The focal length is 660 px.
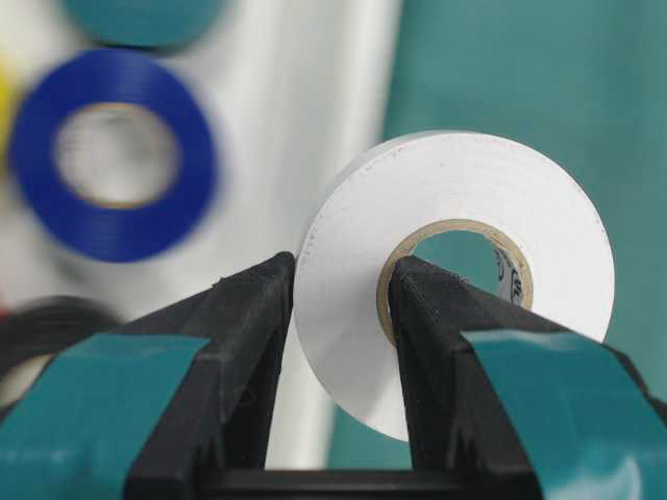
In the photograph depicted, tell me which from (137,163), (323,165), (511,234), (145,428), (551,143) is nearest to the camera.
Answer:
(145,428)

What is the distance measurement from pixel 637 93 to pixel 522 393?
0.242 m

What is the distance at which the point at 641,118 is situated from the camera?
0.893 ft

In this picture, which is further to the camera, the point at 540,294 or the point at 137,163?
the point at 137,163

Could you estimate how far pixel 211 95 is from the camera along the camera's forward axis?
0.842 ft

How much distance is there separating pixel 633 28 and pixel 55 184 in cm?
23.6

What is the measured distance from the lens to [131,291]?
9.90 inches

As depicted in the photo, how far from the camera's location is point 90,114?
23.4 centimetres

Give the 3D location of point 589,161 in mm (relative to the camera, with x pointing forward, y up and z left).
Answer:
(270, 34, -109)

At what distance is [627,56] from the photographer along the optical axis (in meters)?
0.273

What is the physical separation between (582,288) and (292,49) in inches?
6.46

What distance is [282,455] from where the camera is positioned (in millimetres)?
215

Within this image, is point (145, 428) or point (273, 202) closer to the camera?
point (145, 428)

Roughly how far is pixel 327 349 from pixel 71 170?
14.5 centimetres

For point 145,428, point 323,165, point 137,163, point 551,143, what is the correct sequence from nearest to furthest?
point 145,428, point 323,165, point 137,163, point 551,143

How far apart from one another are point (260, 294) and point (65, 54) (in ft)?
0.560

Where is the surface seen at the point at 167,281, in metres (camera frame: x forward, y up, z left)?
(0.253, -0.014, 0.059)

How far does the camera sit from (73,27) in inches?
9.42

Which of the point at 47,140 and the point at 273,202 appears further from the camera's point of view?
the point at 273,202

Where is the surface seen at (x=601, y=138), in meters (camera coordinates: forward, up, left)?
(0.271, 0.044, -0.114)

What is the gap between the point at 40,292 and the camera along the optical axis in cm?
24.9

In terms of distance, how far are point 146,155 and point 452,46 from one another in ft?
0.421

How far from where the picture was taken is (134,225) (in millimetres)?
233
